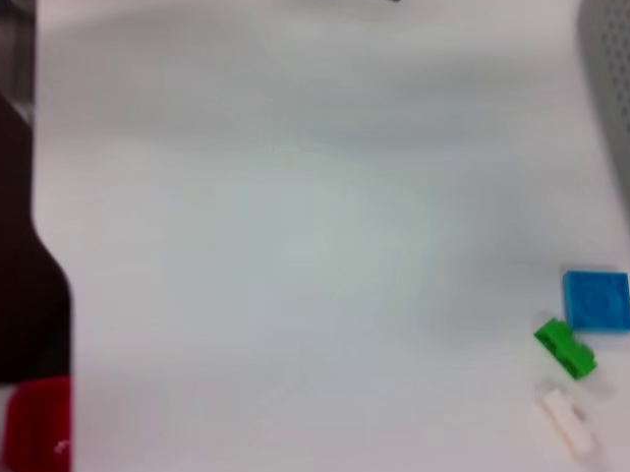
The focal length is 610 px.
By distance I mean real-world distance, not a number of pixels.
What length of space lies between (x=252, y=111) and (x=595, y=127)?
0.214 meters

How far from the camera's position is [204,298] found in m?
0.351

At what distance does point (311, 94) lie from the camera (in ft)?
1.322

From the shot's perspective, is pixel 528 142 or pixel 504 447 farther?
pixel 528 142

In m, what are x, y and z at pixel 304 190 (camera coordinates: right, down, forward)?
(-0.006, -0.028, 0.375)

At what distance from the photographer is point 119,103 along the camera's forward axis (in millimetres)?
406

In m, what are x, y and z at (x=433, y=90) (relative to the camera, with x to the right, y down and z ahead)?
(0.076, -0.095, 0.400)

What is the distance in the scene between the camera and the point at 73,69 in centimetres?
41.9

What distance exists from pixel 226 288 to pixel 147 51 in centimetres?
18.2

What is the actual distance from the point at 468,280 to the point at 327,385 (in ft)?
0.325

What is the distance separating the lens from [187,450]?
1.049ft

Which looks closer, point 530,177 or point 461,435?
point 461,435

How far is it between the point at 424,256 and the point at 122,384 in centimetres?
18.1

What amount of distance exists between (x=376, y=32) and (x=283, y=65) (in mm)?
68

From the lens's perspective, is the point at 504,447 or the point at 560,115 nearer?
the point at 504,447

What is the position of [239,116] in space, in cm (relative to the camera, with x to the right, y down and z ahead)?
(-4.8, -7.7, 39.8)

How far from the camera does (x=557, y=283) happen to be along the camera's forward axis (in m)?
0.345

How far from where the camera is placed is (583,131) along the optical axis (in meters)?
0.383

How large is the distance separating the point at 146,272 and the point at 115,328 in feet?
0.116

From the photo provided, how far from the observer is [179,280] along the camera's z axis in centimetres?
35.6

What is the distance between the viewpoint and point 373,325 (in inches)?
13.40
